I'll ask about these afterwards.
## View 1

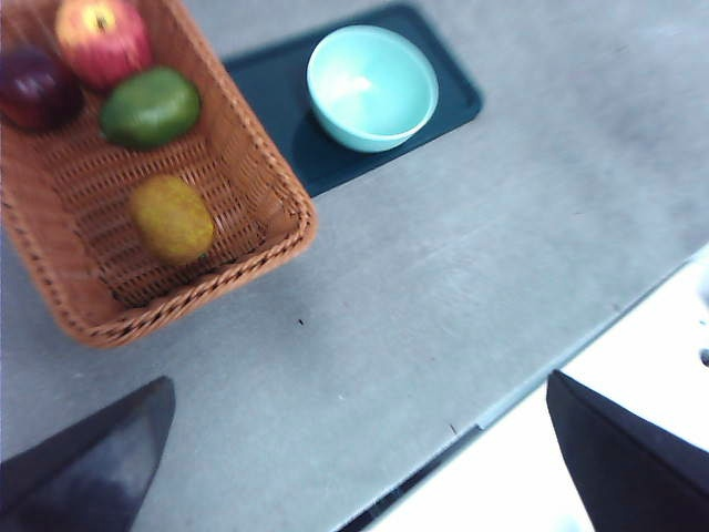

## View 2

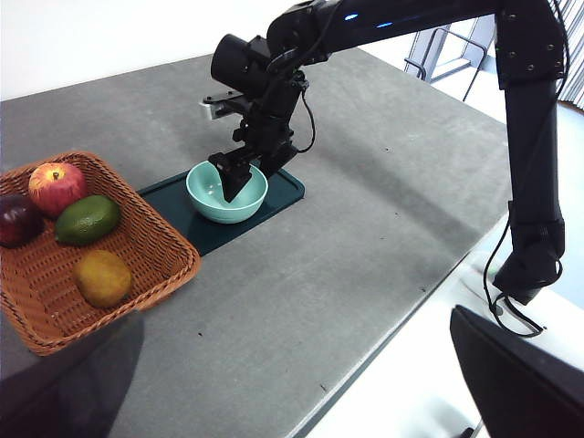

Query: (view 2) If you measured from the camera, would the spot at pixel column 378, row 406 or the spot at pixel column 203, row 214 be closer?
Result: It looks like the spot at pixel column 378, row 406 is nearer.
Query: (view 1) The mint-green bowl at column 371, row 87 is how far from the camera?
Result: About 52.2 cm.
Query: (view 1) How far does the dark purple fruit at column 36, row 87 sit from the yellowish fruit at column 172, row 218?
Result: The distance is about 14.7 cm.
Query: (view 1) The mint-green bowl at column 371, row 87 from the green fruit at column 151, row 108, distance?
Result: 22.2 cm or so.
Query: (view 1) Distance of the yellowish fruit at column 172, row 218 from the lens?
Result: Estimated at 37.7 cm.
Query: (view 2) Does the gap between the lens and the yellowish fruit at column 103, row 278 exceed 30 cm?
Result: Yep.
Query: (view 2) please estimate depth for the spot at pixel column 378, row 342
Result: Looks like 53.6 cm.
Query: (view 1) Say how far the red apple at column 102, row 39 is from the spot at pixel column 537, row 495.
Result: Somewhere around 51.0 cm.
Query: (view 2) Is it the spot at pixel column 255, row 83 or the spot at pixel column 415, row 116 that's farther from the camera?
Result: The spot at pixel column 415, row 116 sits farther back.
